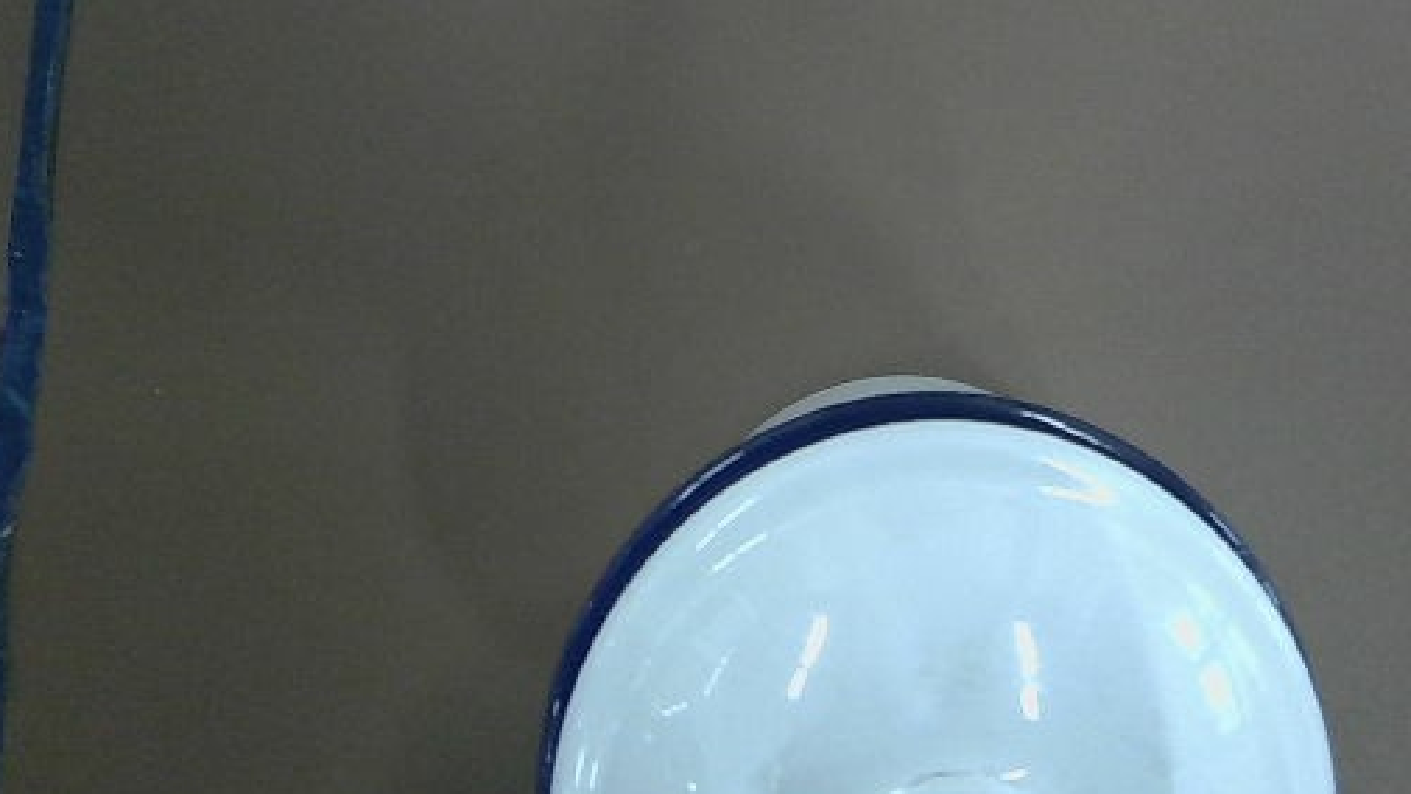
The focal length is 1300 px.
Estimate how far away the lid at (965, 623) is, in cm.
17.5
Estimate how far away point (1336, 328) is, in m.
0.287
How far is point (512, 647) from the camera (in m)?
0.277
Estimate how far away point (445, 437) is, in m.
0.279
